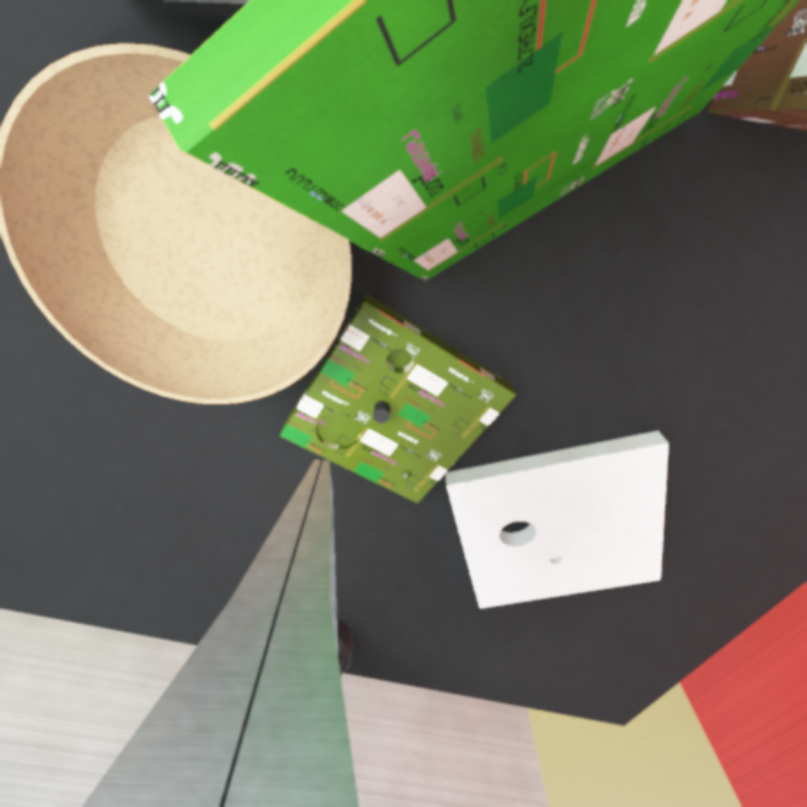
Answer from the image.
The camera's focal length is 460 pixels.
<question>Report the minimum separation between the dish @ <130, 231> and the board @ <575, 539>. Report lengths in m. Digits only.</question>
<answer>0.131</answer>
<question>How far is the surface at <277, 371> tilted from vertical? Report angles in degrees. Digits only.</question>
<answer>20</answer>
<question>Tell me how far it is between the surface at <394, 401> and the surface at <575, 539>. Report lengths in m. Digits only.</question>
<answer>0.177</answer>
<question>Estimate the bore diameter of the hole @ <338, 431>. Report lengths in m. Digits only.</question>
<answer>0.028</answer>
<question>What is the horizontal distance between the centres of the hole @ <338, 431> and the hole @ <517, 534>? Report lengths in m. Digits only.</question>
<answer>0.153</answer>
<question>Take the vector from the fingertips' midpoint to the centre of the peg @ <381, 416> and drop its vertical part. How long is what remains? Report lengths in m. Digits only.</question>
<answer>0.039</answer>
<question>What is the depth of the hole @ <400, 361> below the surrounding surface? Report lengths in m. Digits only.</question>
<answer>0.007</answer>
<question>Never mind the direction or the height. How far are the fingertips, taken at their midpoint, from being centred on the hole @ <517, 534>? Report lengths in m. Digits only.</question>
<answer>0.181</answer>
